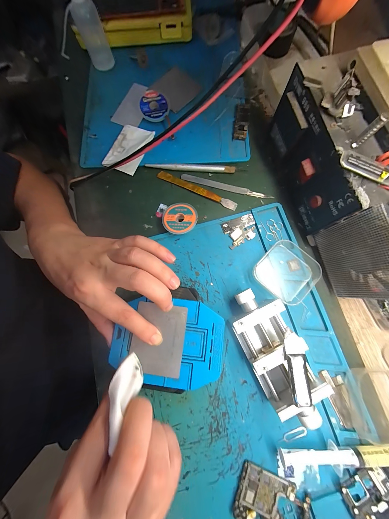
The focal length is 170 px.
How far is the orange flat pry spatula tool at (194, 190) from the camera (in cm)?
24.2
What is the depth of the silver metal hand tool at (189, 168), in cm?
24.6
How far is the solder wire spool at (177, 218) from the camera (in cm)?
22.9
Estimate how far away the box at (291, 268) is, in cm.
20.9
